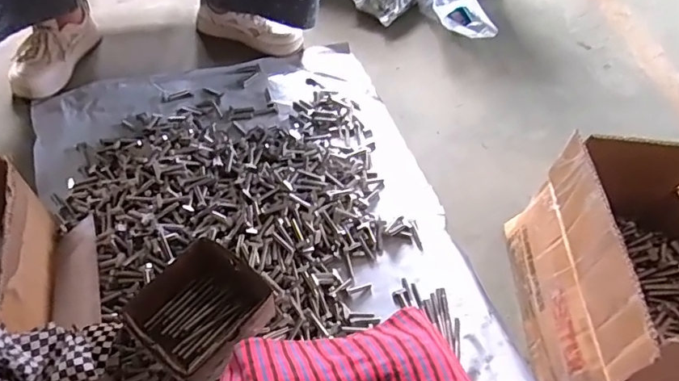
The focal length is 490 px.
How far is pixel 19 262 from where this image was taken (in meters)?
0.639

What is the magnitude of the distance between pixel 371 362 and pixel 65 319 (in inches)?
20.26

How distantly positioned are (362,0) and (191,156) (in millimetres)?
682

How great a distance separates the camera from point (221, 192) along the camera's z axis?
0.832 metres

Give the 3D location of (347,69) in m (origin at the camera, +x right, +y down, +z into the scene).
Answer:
(0.017, -0.279, 1.171)

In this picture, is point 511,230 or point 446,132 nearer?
point 511,230

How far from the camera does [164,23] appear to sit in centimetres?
124.0

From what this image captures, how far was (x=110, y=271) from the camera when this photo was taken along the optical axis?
72.6cm

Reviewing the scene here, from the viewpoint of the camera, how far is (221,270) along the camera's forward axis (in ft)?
2.214

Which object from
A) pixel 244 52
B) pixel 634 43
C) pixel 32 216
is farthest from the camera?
pixel 634 43

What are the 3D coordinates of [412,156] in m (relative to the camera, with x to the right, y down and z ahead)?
(0.149, -0.069, 1.029)

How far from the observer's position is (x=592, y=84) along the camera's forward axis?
4.322 feet

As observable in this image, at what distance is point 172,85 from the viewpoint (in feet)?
3.513

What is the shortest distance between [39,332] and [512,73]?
112.5 cm

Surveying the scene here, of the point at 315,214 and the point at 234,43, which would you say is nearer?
the point at 315,214

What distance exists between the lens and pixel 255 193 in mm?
845

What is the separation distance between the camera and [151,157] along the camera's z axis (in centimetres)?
84.8

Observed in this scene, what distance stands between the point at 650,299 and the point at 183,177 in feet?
2.513

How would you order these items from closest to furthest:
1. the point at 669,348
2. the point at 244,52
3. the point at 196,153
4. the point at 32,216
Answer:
the point at 669,348
the point at 32,216
the point at 196,153
the point at 244,52

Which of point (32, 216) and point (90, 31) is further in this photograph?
point (90, 31)

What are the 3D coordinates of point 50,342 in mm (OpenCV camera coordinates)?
(-351, 185, 569)

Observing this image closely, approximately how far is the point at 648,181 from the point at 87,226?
92.8 cm

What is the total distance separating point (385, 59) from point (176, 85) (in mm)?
510
